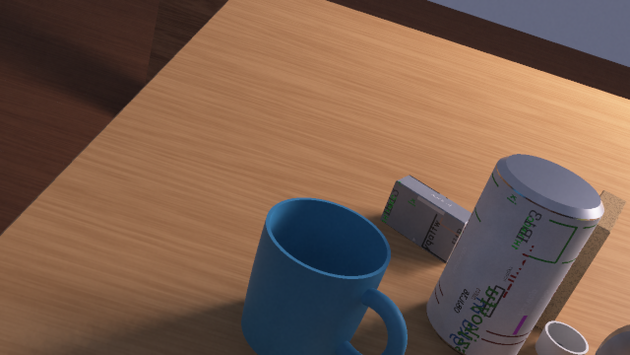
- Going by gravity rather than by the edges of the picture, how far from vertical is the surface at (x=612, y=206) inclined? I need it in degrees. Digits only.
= 90
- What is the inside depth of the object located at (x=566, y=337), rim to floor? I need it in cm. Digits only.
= 1.5
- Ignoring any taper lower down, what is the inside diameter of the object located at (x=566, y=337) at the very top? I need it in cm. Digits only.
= 2.7
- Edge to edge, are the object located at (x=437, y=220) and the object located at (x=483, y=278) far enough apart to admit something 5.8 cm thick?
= no
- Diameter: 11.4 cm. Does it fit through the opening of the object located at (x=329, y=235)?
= no
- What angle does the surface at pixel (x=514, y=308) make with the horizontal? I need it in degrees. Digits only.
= 90
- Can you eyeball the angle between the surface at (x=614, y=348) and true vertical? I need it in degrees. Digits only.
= 0
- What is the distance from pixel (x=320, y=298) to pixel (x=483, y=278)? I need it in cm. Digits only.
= 11.3
